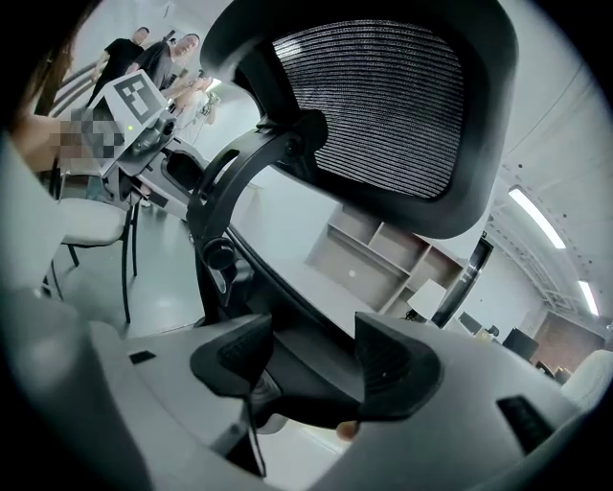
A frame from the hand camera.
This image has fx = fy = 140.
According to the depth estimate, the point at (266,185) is 47 in from the camera.
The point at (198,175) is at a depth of 7 in.
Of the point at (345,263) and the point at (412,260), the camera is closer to the point at (412,260).
